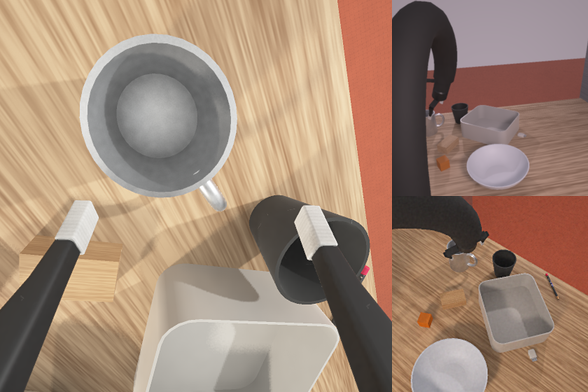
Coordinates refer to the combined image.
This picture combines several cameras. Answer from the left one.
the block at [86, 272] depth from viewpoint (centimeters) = 19.3
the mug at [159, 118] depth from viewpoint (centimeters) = 18.4
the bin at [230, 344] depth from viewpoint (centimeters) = 29.6
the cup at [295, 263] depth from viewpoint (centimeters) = 21.9
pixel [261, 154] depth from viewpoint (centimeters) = 21.5
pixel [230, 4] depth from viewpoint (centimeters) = 16.9
